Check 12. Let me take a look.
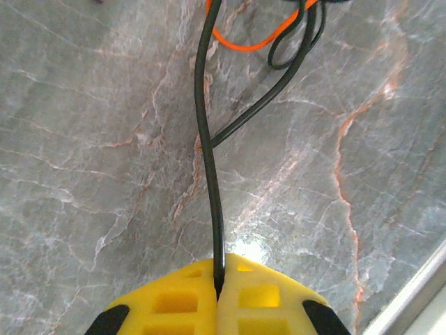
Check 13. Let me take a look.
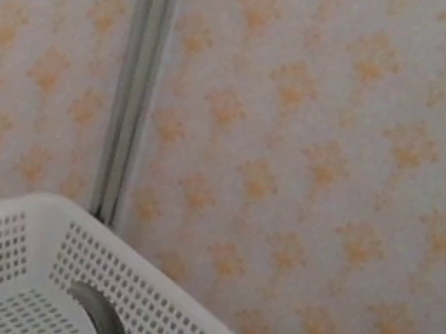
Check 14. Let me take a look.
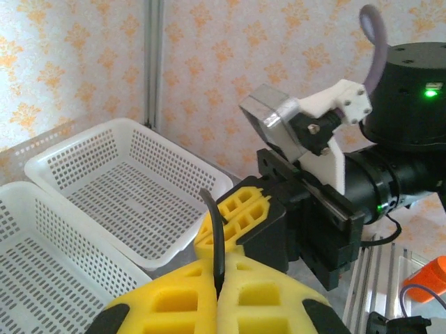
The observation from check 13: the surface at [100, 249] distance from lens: 73.1 cm.
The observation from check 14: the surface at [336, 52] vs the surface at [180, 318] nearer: The surface at [180, 318].
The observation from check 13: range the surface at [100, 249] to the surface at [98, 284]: 3.9 cm.
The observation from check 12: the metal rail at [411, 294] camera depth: 13.3 cm.
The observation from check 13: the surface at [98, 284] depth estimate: 73.3 cm.
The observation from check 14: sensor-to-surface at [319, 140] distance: 16.0 cm.
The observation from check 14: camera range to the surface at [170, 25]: 68.8 cm.
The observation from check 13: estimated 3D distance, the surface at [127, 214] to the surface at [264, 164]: 24.5 cm.
